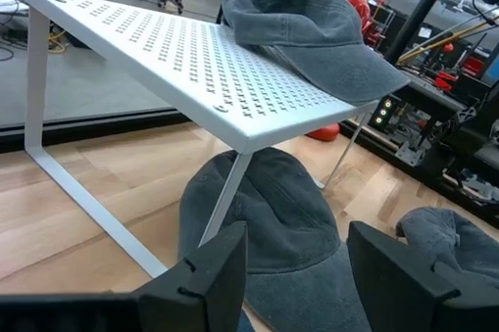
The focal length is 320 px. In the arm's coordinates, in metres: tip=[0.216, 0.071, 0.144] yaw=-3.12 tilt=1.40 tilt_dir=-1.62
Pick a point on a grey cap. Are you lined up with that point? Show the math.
Grey cap: at (301, 291)
Spot straight below the gripper: below the picture
Error right in the picture ~ 0.065 m
Error up in the picture ~ 0.087 m
Picture right, in the arm's axes = (cos(yaw), sin(yaw)) = (cos(-3.12), sin(-3.12)) = (-1.000, -0.022)
Picture up, in the arm's axes = (-sin(yaw), cos(yaw)) = (0.022, -1.000)
Move = error right * picture right + error up * picture up = 0.065 * (-1.000, -0.022) + 0.087 * (0.022, -1.000) = (-0.063, -0.088) m
Target = tip + move = (0.216, 0.071) + (-0.063, -0.088) = (0.153, -0.017) m
Length of the move = sqrt((-0.063)**2 + (-0.088)**2) = 0.108 m
Lined up (within 0.02 m)? 0.108 >= 0.02, so no
